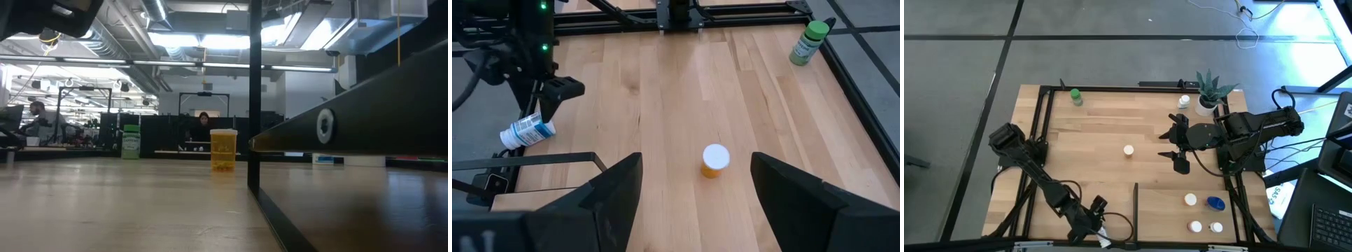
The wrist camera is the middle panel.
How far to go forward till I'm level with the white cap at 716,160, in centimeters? 23.2
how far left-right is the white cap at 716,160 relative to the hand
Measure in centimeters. right 5.7
